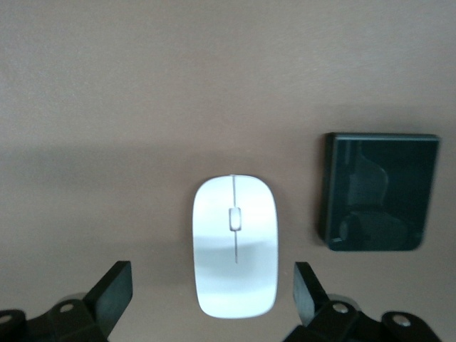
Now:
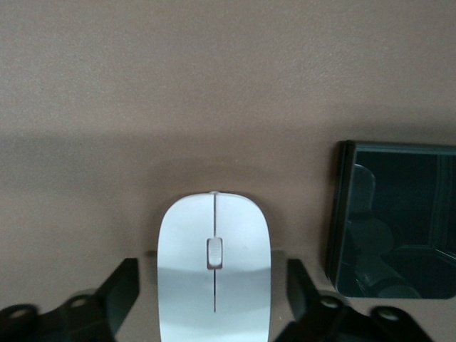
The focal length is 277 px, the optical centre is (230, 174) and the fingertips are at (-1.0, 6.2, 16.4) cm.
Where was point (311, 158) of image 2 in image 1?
[303, 147]
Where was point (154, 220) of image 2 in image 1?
[187, 198]
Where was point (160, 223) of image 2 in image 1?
[193, 199]
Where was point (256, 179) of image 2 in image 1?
[263, 164]
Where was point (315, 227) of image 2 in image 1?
[310, 200]
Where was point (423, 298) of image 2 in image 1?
[394, 251]
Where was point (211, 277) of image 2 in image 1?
[233, 237]
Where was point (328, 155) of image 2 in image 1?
[317, 144]
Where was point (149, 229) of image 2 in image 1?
[182, 206]
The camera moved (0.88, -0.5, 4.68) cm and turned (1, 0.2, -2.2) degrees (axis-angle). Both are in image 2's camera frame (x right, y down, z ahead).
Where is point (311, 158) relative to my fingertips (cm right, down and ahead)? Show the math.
Match in image 1: (303, 147)
Lens distortion: small
Without the rotation = (303, 147) rotated by (-1, -0.2, 2.2) degrees = (303, 155)
Parallax in x = 303 - 311 = -8 px, too small to triangulate
Estimated depth ≈ 14.5 cm
Right of the camera = (x - centre x) * depth / focal length = (311 - 230) * 14.5 / 277 = 4.2 cm
Down from the camera = (y - centre y) * depth / focal length = (158 - 174) * 14.5 / 277 = -0.8 cm
From the fingertips = (right, down, depth) - fingertips = (4.2, -0.8, 14.5) - (-1.0, 6.2, 16.4) = (5.2, -7.0, -1.9) cm
If I closed now, would that point be between the fingertips? no
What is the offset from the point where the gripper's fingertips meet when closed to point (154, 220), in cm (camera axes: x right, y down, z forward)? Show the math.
Match in image 1: (187, 198)
Lens distortion: small
Without the rotation = (187, 198) rotated by (-1, -0.2, 2.2) degrees = (185, 201)
Parallax in x = 185 - 154 = 31 px
Pixels from centre = 185 - 230 = -45 px
Depth = (focal length * move right - pixels from centre * move ahead) / parallax = (277 * 0.88 - (-45) * 4.68) / 31 = (243.76 - (-210.6)) / 31 = 454.36 / 31 = 14.7 cm
Right of the camera = (x - centre x) * depth / focal length = (154 - 230) * 14.7 / 277 = -4.0 cm
Down from the camera = (y - centre y) * depth / focal length = (220 - 174) * 14.7 / 277 = 2.4 cm
From the fingertips = (right, down, depth) - fingertips = (-4.0, 2.4, 14.7) - (-1.0, 6.2, 16.4) = (-3.0, -3.8, -1.7) cm
If I closed now, would that point be between the fingertips? no
